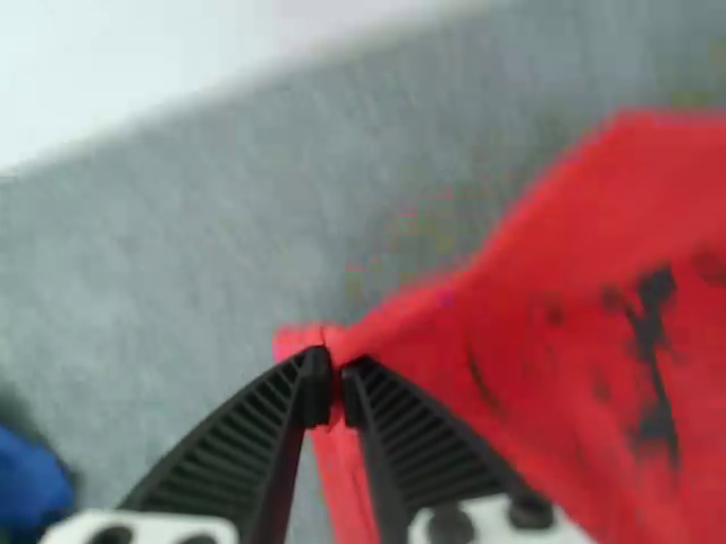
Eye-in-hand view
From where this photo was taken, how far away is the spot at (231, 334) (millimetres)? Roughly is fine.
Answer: 273mm
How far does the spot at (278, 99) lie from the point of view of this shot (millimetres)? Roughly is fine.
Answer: 315mm
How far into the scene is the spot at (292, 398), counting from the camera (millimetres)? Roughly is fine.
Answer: 110mm
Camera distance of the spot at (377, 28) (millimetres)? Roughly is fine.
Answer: 325mm
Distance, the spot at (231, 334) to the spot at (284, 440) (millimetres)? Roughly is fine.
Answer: 183mm
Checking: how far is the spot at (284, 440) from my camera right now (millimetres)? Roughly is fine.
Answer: 98mm
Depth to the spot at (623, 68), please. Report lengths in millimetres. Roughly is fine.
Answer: 301mm
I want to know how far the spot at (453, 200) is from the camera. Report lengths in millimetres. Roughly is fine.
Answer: 284mm
